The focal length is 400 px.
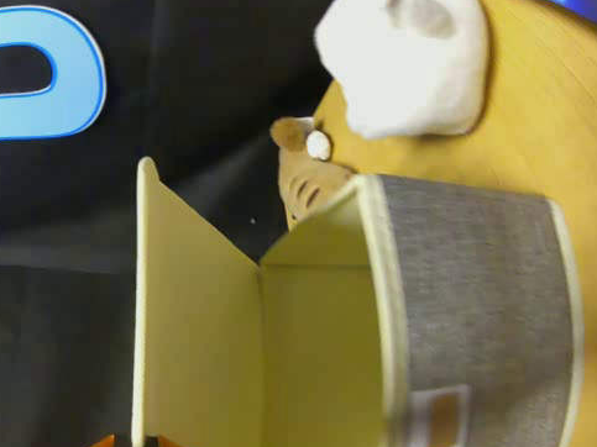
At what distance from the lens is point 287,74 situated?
0.594 meters

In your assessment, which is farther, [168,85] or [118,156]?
[118,156]

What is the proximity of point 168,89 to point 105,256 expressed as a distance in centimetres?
63.1

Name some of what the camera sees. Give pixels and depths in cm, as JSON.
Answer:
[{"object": "storage box", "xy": [475, 353], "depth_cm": 16.3}, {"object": "small square tag", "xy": [438, 424], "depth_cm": 14.5}]

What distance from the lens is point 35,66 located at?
1.522ft

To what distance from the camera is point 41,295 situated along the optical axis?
920 millimetres

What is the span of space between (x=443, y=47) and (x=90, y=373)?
1.056 metres

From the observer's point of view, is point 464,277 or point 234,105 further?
point 234,105

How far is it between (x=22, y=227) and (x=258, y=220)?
59.1 centimetres

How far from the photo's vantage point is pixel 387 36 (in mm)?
252

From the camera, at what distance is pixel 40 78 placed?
488 millimetres

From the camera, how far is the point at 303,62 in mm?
575

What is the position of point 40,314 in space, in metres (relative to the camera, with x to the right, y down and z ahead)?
(-0.680, 0.277, 0.896)

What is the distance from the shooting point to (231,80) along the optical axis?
23.14 inches

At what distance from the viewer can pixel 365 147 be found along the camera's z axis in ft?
1.679

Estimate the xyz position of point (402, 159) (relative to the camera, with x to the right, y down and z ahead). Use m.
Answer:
(0.120, -0.080, 0.440)

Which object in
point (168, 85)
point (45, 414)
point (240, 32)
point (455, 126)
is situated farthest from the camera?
point (45, 414)

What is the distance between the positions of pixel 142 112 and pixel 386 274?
571mm
